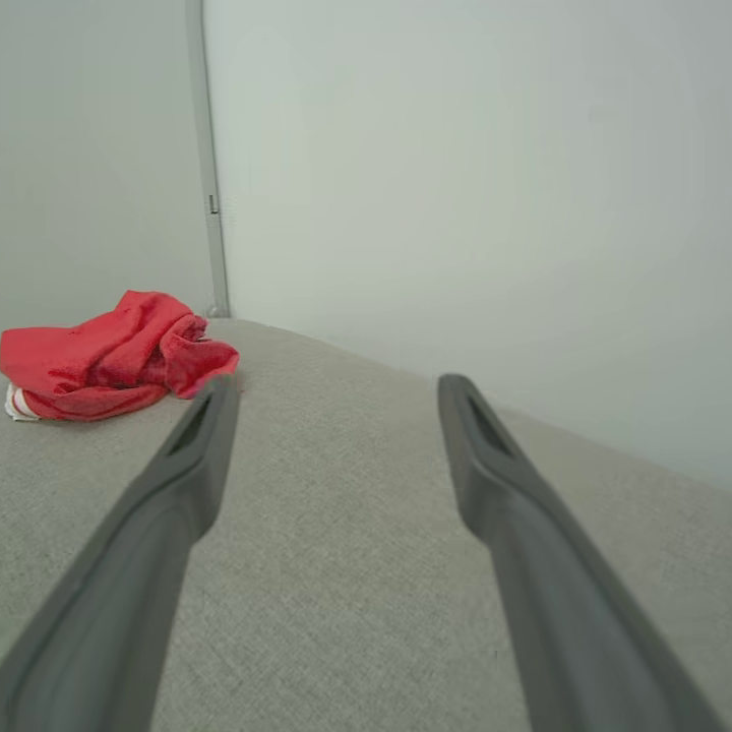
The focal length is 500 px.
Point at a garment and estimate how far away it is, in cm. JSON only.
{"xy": [111, 357], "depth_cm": 40.8}
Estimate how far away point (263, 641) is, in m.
0.230
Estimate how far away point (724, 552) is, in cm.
28.6
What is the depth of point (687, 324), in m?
0.487
